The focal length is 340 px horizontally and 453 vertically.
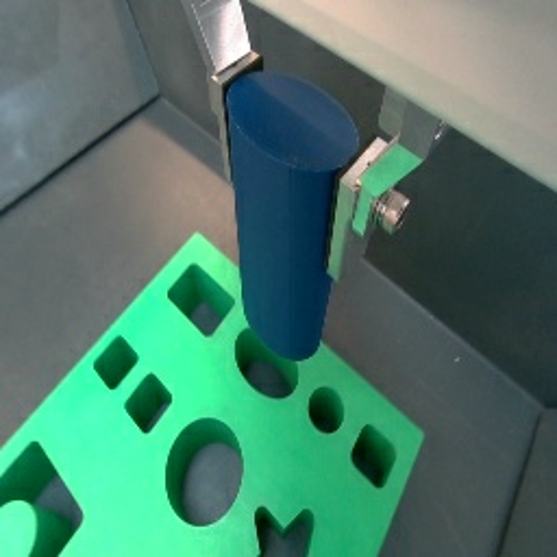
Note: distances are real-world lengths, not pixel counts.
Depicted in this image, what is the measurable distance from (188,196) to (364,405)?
0.278 m

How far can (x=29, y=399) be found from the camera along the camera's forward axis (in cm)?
30.3

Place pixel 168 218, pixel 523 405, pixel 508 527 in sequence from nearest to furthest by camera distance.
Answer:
1. pixel 508 527
2. pixel 523 405
3. pixel 168 218

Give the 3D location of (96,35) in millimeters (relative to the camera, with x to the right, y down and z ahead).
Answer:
(-238, -247, 455)

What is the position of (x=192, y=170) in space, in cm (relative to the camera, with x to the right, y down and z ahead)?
(-10.2, -10.4, 43.5)

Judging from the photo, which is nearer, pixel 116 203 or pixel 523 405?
pixel 523 405

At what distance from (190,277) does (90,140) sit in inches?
10.13

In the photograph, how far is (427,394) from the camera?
307 mm

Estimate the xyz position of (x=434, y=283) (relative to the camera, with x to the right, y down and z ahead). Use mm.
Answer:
(157, 4, 327)

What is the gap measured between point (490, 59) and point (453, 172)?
0.232 m

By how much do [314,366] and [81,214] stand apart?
314 millimetres

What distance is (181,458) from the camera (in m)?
0.261

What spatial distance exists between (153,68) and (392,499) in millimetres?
506

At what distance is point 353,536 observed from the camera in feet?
0.705

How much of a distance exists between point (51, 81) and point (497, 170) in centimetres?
49.9

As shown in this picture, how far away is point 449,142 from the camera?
0.259m

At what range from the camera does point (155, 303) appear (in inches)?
11.36

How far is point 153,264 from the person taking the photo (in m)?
0.371

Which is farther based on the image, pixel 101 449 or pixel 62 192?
pixel 62 192

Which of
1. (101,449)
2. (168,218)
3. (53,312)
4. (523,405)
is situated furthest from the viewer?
(168,218)

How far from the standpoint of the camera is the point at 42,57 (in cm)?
42.3

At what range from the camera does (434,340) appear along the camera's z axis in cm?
33.1
